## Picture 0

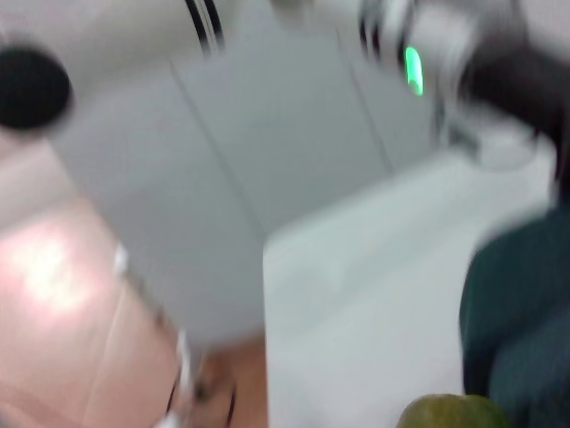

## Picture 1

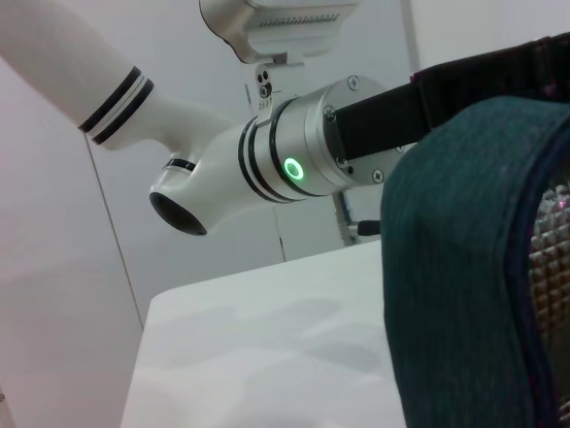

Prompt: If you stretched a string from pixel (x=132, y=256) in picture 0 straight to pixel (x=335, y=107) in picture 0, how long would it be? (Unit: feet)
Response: 2.1 ft.

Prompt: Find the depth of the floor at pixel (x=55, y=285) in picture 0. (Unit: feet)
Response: 9.0 ft.

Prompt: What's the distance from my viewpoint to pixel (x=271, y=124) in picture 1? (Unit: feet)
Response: 1.2 ft.

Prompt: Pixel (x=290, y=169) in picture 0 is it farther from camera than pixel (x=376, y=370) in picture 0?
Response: Yes.

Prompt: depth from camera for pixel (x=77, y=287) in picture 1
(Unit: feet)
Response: 4.5 ft.

